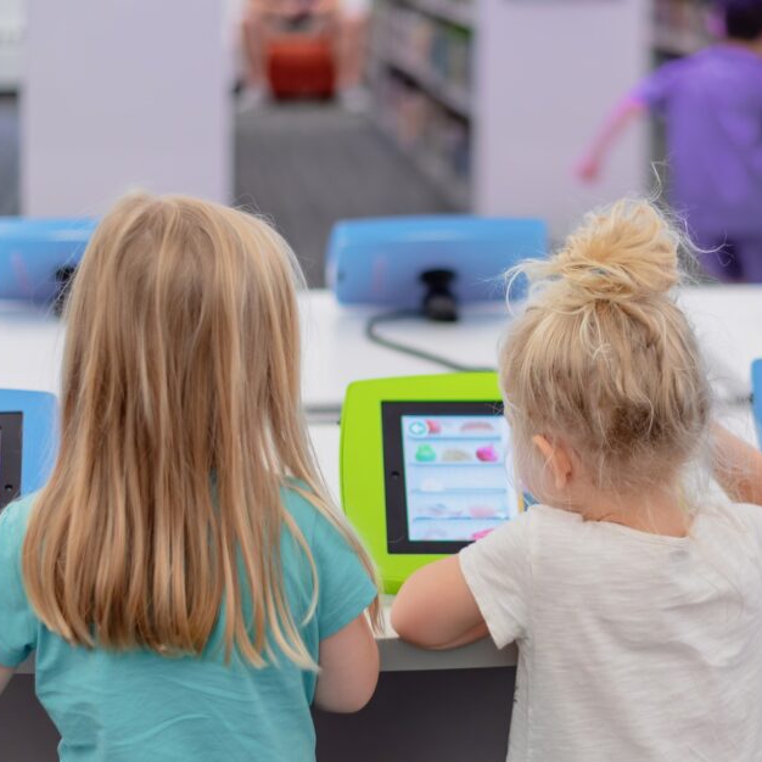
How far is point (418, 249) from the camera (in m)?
2.416
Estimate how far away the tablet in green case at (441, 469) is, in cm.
161.7
